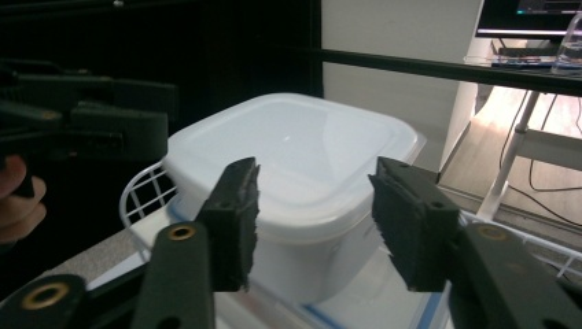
Estimate the distance that separates the monitor seen at (531, 17) and point (391, 106). Answer: About 0.6 m.
how far away is the monitor seen at (531, 17) from the camera in this shot Answer: About 1.1 m.
Checking: how far is point (445, 30) from my camera right now? Answer: About 1.3 m.
Say the depth of point (391, 106). Answer: About 1.6 m.
Depth reading at point (453, 126)? Answer: About 1.6 m.
